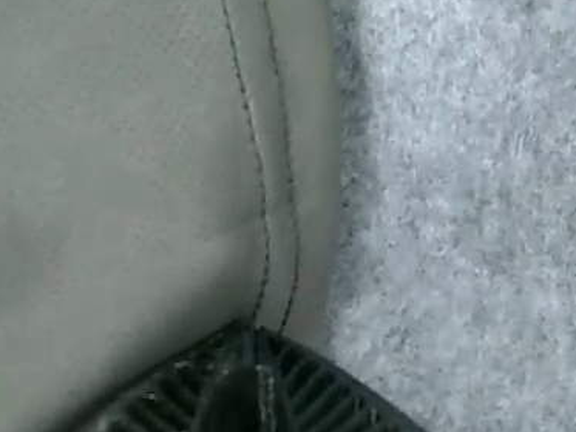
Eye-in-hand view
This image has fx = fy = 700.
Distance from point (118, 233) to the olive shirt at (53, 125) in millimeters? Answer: That's roughly 21 millimetres.
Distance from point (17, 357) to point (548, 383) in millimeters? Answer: That's roughly 104 millimetres.
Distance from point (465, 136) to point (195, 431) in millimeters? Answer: That's roughly 79 millimetres.
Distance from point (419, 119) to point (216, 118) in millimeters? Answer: That's roughly 42 millimetres.
